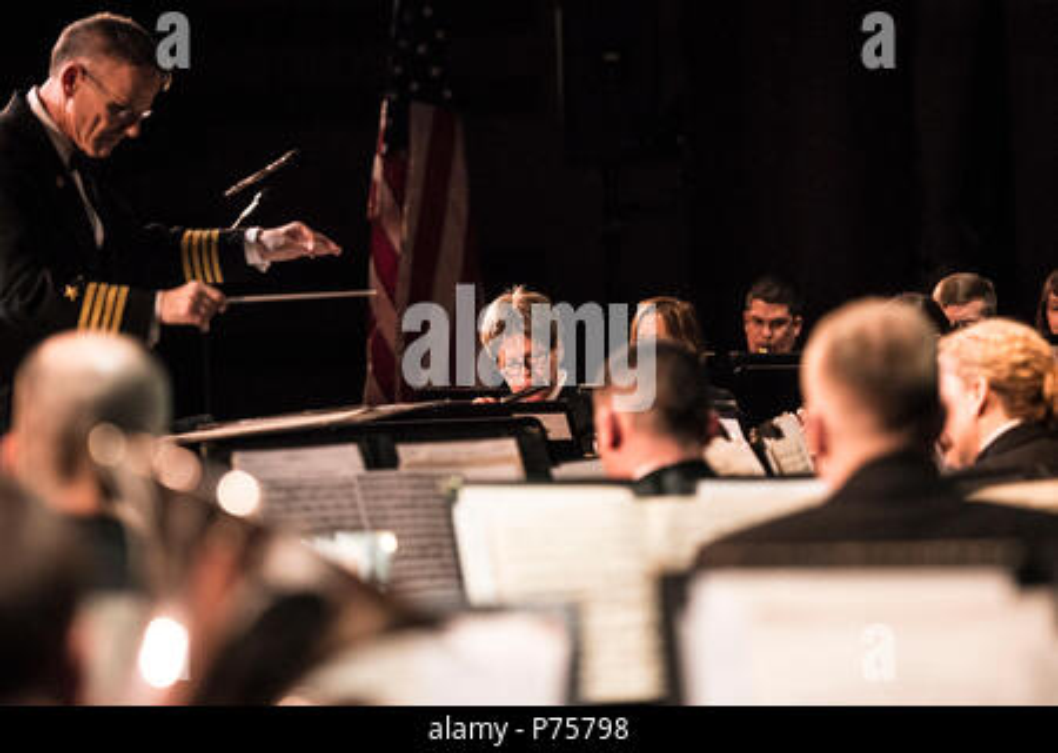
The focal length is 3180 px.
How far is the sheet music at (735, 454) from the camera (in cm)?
786.3
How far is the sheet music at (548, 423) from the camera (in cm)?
861.7
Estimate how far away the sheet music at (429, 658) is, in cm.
352.5
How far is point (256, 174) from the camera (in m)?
8.516
